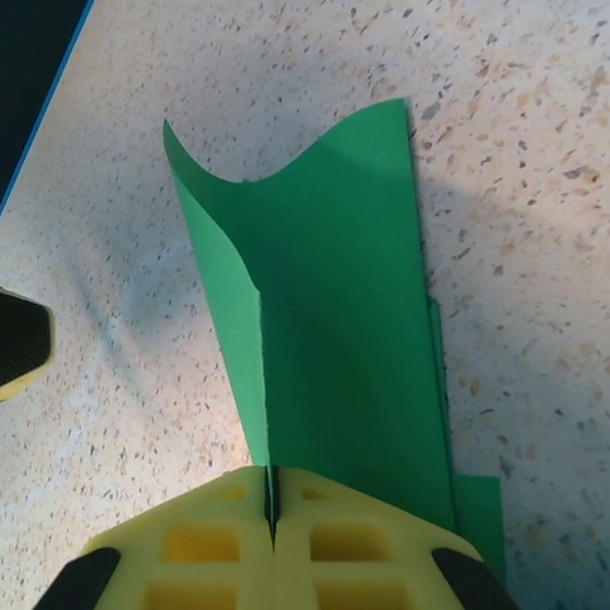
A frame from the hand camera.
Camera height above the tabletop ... 95 millimetres
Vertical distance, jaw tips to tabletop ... 26 millimetres
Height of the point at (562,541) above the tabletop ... 0 millimetres
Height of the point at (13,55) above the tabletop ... 36 millimetres
